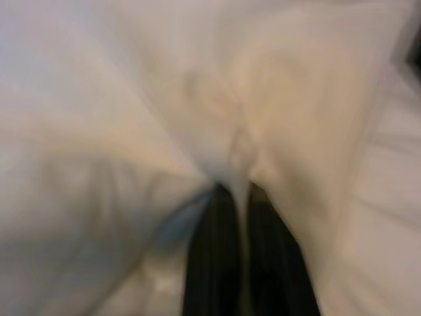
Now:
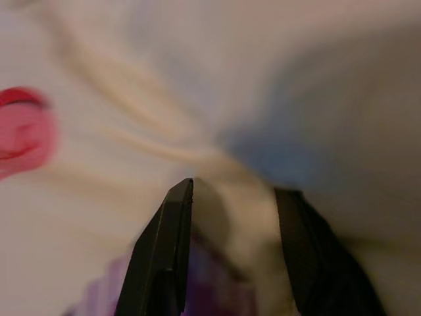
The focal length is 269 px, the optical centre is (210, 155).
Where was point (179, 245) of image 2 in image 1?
on the gripper
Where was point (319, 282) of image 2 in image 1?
on the gripper
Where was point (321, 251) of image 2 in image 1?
on the gripper
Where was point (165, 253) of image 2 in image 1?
on the gripper
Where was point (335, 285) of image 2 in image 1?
on the gripper
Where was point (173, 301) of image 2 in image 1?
on the gripper
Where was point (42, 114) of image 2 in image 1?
out of view
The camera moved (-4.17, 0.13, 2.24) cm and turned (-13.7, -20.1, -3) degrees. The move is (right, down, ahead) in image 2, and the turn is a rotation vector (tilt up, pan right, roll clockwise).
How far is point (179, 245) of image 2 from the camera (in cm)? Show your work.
Match in image 1: it moves with the camera, so can't triangulate
Depth by eye ~ 7.5 cm
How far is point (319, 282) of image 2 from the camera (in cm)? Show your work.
Match in image 1: it moves with the camera, so can't triangulate
Depth by eye ~ 7.1 cm
